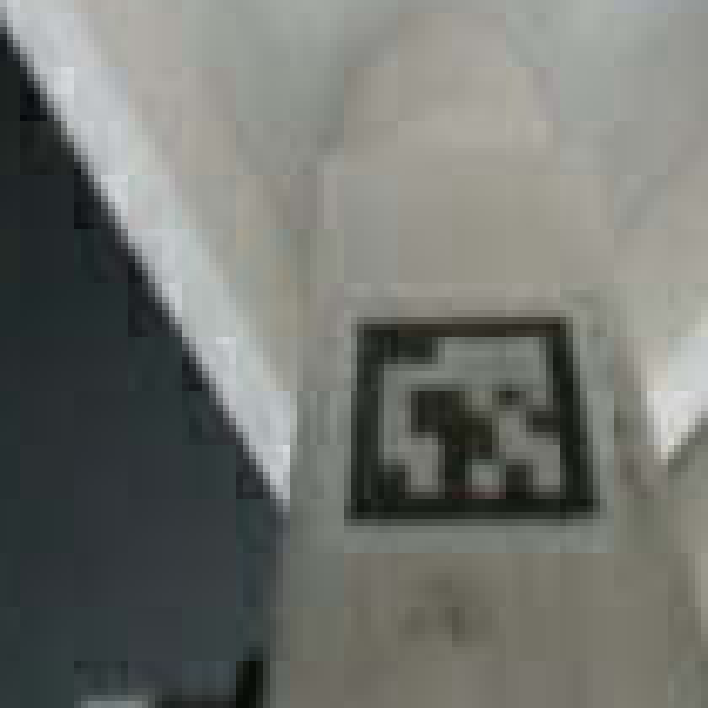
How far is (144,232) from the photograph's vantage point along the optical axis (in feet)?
0.441

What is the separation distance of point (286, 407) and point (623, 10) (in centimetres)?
5.7

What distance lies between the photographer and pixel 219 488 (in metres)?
0.171

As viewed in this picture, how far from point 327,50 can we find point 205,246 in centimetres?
2.6

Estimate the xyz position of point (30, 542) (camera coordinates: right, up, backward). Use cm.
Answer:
(-5.1, -1.7, -17.4)

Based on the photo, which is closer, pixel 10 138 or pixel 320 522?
pixel 320 522

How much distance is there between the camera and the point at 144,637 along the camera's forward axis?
17.8cm

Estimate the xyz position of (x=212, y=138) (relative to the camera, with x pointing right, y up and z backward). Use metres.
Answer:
(-0.020, 0.017, -0.149)

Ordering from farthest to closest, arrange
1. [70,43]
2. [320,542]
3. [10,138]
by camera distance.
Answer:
[10,138], [70,43], [320,542]

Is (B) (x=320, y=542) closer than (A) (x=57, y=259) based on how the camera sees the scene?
Yes

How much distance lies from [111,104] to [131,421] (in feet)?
0.143

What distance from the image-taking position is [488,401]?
8.3 cm

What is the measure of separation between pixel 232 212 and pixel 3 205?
0.037 m

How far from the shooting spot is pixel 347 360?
0.087m

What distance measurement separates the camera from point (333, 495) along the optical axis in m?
0.078

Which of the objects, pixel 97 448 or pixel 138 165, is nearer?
pixel 138 165

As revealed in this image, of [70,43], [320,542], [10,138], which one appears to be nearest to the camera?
[320,542]

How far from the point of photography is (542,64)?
0.150 m

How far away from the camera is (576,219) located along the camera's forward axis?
99 mm

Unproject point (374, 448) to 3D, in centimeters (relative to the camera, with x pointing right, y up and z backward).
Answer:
(0.2, -0.4, -8.1)

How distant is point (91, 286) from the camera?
0.163 meters
